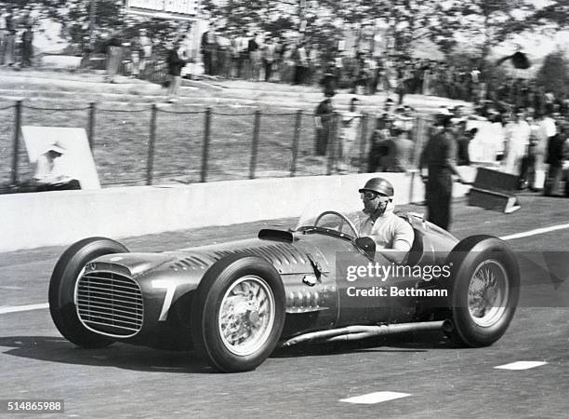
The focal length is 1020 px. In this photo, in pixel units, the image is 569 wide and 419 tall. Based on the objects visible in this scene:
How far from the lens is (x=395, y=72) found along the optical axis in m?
15.5

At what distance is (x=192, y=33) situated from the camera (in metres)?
13.7

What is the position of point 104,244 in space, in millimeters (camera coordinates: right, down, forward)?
(-1120, 217, 6379)

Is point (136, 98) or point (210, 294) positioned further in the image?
point (136, 98)

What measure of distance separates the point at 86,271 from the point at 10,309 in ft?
7.38

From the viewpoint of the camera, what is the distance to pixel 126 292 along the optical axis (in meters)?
5.73

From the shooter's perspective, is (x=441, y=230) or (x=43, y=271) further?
(x=43, y=271)

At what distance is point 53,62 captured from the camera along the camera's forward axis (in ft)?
46.2

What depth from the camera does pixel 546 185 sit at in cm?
1603

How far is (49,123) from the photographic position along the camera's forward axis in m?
12.1

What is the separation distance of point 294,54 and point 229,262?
329 inches

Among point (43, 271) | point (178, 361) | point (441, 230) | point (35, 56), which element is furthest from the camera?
point (35, 56)

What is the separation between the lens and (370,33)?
13.5 metres

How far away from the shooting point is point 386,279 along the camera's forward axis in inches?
258

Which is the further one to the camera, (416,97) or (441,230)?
(416,97)

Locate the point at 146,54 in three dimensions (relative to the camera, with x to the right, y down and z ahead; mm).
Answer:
(-1964, -2203, 14578)

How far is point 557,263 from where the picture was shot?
11.4 m

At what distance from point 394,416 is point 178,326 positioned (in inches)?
57.5

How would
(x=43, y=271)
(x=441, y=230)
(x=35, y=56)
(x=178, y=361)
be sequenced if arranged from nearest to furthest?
(x=178, y=361) → (x=441, y=230) → (x=43, y=271) → (x=35, y=56)

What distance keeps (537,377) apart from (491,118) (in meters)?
10.3

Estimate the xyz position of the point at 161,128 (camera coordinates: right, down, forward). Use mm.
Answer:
(-1568, -1035, 13039)

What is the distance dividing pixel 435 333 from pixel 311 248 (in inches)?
58.0

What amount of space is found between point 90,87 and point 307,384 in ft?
30.2
